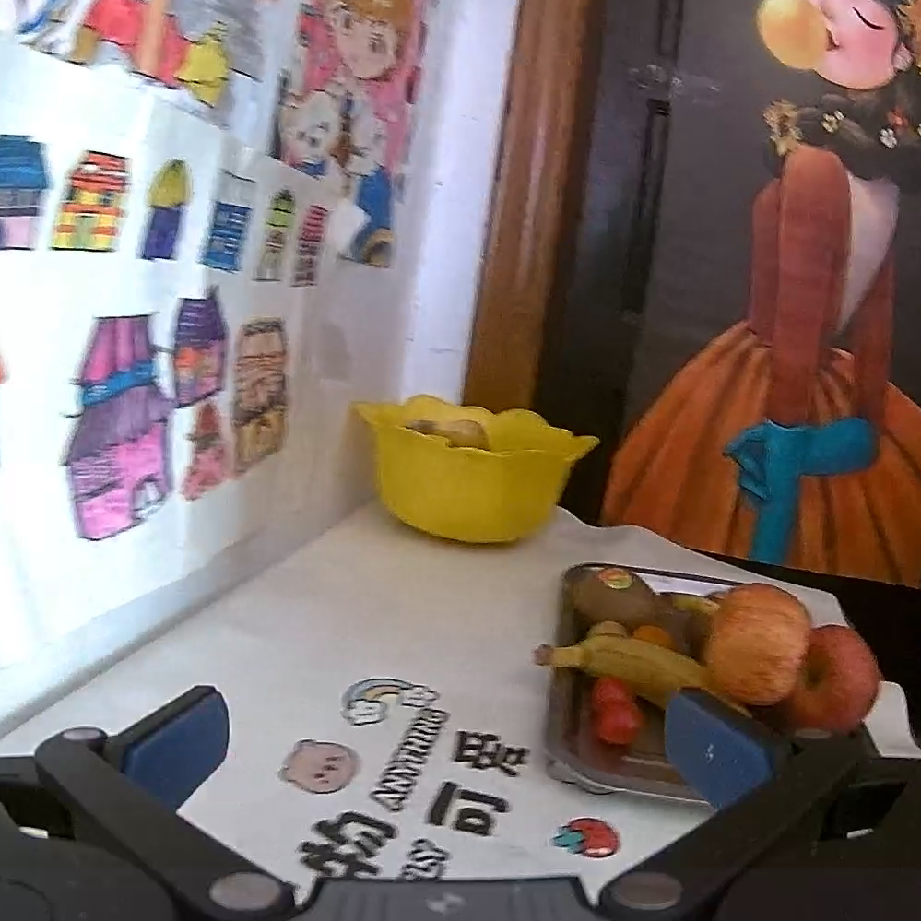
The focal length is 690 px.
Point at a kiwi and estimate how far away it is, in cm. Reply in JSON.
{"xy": [608, 593], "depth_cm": 46.2}
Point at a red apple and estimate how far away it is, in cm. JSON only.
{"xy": [834, 696], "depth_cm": 33.5}
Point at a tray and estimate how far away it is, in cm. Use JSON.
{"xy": [588, 763], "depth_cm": 33.3}
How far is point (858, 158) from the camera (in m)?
0.767
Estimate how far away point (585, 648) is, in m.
0.405
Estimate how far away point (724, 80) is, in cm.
76.0
